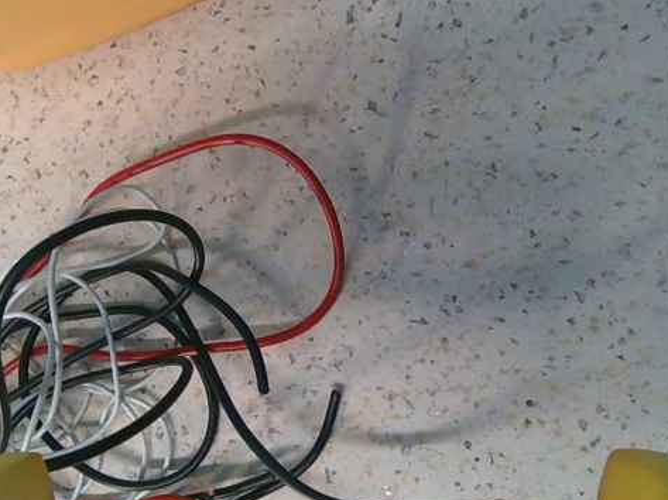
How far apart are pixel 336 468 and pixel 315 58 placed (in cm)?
13.0

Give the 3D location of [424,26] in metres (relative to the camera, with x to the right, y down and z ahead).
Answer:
(0.028, -0.069, 0.174)

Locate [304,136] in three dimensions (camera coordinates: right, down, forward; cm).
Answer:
(-1.0, -3.7, 18.1)

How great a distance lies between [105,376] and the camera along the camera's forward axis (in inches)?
7.22

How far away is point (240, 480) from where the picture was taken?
175mm

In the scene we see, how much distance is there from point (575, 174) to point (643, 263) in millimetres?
30

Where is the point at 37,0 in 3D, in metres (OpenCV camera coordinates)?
(-0.086, -0.073, 0.160)

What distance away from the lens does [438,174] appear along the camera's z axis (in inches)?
6.60

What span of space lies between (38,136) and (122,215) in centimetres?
7.3

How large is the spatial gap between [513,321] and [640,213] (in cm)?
4.4

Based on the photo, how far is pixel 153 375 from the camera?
0.186 m

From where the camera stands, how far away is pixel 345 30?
0.181 metres

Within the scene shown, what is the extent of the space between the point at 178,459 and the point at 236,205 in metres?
0.088

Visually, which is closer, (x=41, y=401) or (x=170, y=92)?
(x=41, y=401)

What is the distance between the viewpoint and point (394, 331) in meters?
0.166

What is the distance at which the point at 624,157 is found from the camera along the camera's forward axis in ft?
0.506

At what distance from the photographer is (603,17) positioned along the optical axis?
0.160m

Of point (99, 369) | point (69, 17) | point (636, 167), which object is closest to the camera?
point (636, 167)

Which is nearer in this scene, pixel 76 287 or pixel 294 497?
pixel 294 497

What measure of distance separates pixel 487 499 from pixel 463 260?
0.068 meters

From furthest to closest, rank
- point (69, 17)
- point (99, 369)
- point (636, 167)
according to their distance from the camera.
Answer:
1. point (99, 369)
2. point (69, 17)
3. point (636, 167)

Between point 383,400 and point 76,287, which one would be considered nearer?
point 383,400

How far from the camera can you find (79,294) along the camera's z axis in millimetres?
200
